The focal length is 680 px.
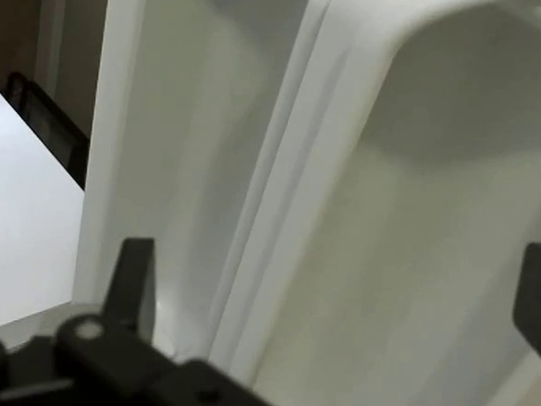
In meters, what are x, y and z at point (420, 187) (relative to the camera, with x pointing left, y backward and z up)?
(-0.098, -0.462, 0.011)

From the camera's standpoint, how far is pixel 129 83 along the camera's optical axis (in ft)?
1.501

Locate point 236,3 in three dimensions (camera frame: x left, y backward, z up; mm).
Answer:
(28, -539, 160)

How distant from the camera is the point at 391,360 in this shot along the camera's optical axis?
0.534 m

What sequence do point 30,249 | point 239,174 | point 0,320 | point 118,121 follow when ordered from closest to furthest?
point 118,121, point 239,174, point 0,320, point 30,249

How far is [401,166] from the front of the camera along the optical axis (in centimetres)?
46.3

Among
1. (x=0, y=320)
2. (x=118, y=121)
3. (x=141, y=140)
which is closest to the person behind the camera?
(x=118, y=121)

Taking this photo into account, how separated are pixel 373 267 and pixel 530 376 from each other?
0.449 feet

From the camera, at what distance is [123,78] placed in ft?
1.493

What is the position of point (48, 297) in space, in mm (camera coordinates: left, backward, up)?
(264, -788, -112)

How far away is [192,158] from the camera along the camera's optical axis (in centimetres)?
64.8

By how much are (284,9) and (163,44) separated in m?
0.097

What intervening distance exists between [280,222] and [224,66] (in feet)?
0.794

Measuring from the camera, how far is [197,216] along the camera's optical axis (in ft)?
2.246

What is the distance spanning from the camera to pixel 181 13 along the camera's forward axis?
51.5cm

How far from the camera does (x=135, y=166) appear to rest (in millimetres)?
575

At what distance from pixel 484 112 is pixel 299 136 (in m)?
0.119

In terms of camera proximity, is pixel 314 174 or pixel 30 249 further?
pixel 30 249

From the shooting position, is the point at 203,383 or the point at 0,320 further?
the point at 0,320

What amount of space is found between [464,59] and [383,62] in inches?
4.49

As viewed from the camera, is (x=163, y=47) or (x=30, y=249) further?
(x=30, y=249)

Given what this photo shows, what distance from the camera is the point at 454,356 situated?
48.6 centimetres

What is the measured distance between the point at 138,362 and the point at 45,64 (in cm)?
192.6
